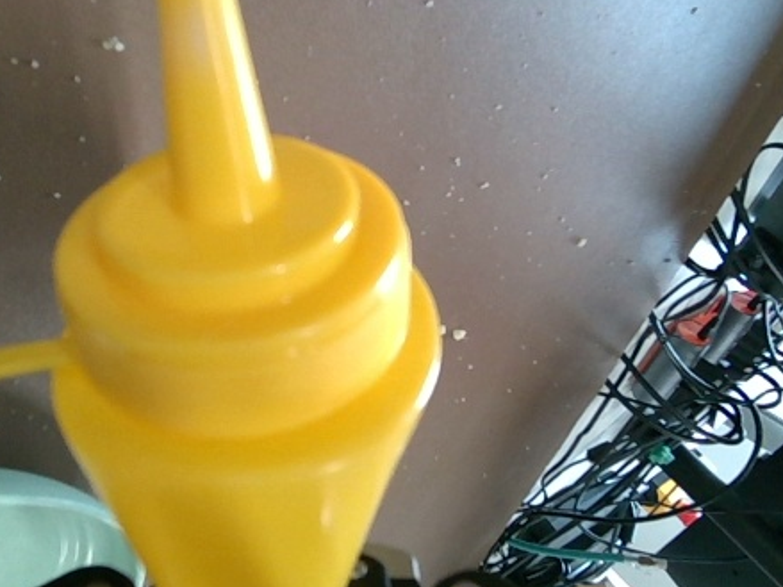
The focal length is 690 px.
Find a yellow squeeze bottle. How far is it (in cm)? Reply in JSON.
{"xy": [247, 384], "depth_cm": 11.2}
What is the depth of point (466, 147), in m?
0.237
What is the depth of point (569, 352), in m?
0.458
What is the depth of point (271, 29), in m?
0.162
